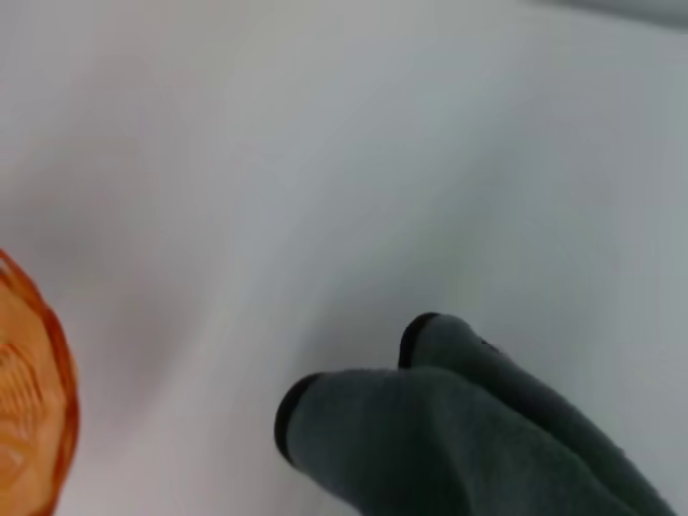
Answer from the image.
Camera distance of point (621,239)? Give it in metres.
0.338
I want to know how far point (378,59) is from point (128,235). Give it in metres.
0.169
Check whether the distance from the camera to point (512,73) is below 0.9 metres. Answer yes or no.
yes
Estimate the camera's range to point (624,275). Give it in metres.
0.333
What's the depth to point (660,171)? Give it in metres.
0.346
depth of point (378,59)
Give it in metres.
0.375
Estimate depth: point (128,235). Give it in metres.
0.359
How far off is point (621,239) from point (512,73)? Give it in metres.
0.106
